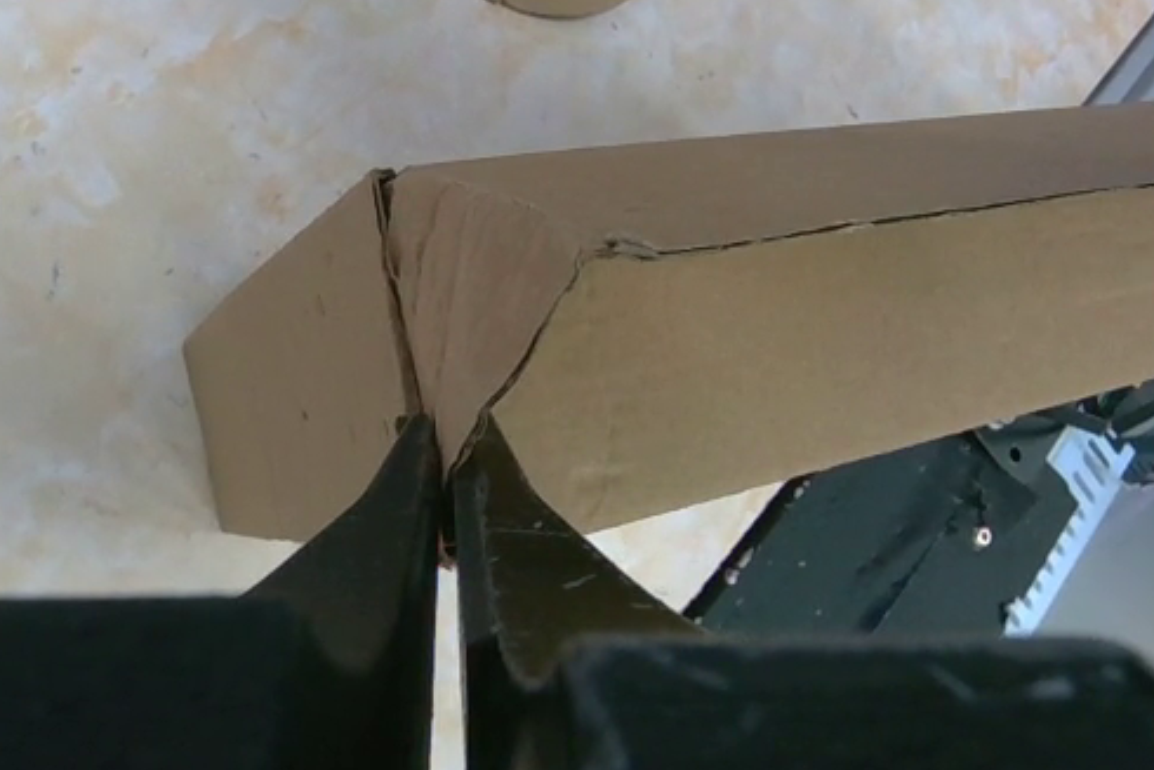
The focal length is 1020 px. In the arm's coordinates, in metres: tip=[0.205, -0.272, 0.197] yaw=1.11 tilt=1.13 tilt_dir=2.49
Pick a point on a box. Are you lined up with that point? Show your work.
Box: pixel (738, 309)
Spot straight below the gripper: (276, 474)
Error right in the picture: about 0.044 m
Error up in the picture: about 0.021 m
Picture right, in the arm's axes = (cos(yaw), sin(yaw)) = (cos(1.11), sin(1.11)) = (0.445, 0.896)
Picture up, in the arm's axes = (-sin(yaw), cos(yaw)) = (-0.896, 0.445)
Move = error right * picture right + error up * picture up = 0.044 * (0.445, 0.896) + 0.021 * (-0.896, 0.445) = (0.001, 0.049) m
Goal = tip + move = (0.205, -0.272) + (0.001, 0.049) = (0.206, -0.223) m
Length of the move = sqrt(0.001^2 + 0.049^2) = 0.049 m
Lined up (within 0.02 m)? 0.049 >= 0.02, so no
